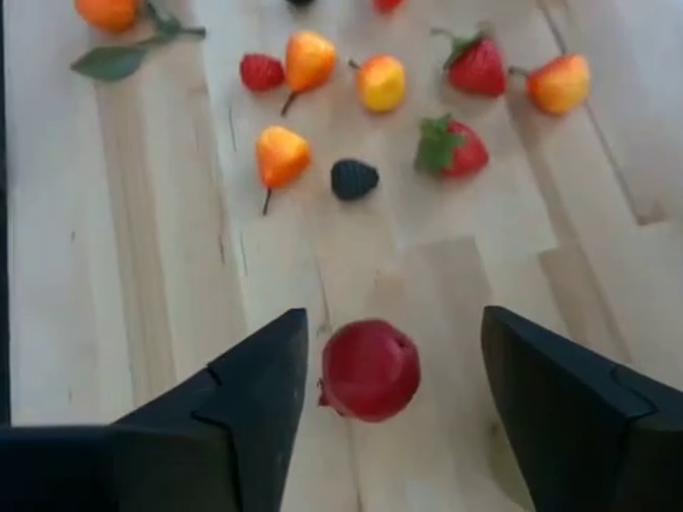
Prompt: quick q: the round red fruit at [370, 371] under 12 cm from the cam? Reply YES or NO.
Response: NO

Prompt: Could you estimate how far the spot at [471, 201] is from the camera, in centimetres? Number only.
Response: 26.0

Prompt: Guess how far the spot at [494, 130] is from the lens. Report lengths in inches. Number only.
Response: 10.6

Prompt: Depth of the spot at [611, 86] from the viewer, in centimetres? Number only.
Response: 26.7

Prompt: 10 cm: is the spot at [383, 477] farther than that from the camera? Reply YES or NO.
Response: YES

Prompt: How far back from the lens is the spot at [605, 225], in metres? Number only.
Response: 0.246

